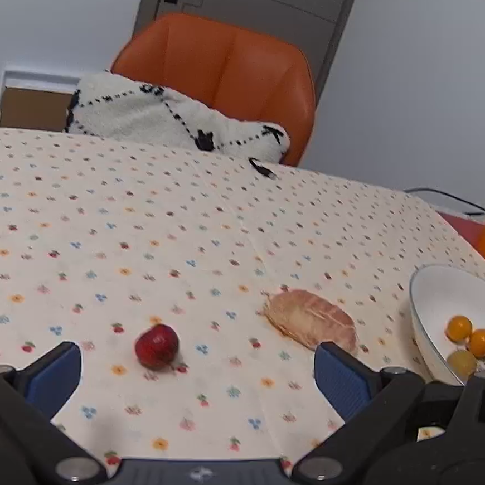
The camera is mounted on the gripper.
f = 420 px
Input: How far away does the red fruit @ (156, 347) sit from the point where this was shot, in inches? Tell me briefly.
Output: The red fruit @ (156, 347) is at a depth of 8.7 inches.
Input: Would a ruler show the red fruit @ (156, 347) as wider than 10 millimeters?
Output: Yes
